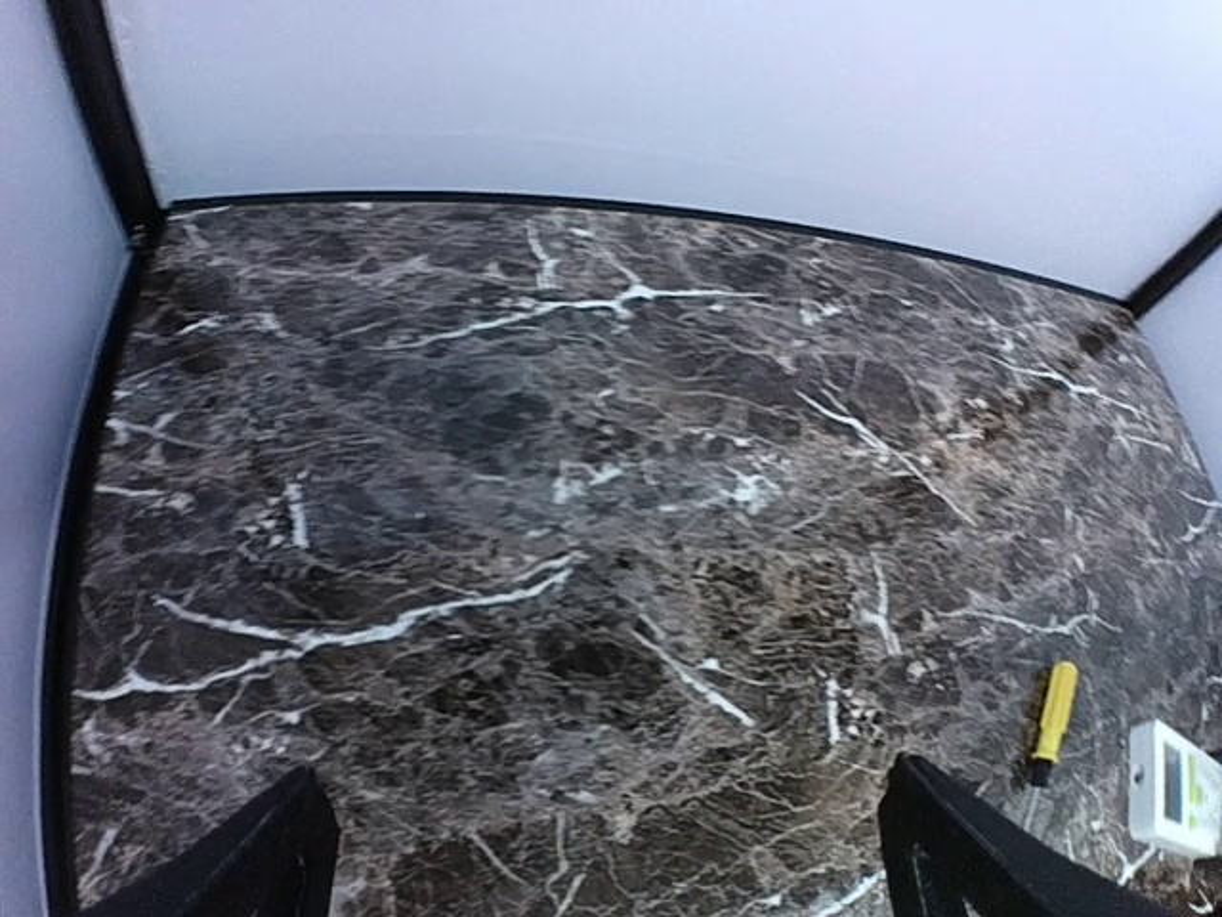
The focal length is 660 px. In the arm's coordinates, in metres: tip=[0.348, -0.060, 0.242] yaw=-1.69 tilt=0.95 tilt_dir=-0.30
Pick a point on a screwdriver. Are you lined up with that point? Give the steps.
Screwdriver: at (1062, 686)
Going straight down, the gripper lands at: (495, 797)
Gap right in the picture: about 0.391 m
Gap up in the picture: about 0.039 m
Picture right, in the arm's axes = (cos(yaw), sin(yaw)) = (cos(-1.69), sin(-1.69)) = (-0.119, -0.993)
Picture up, in the arm's axes = (-sin(yaw), cos(yaw)) = (0.993, -0.119)
Move = gap right * picture right + gap up * picture up = 0.391 * (-0.119, -0.993) + 0.039 * (0.993, -0.119) = (-0.008, -0.393) m
Target = tip + move = (0.348, -0.060) + (-0.008, -0.393) = (0.340, -0.453) m
Length of the move = sqrt((-0.008)^2 + (-0.393)^2) = 0.393 m
Lined up (within 0.02 m)? 0.393 >= 0.02, so no
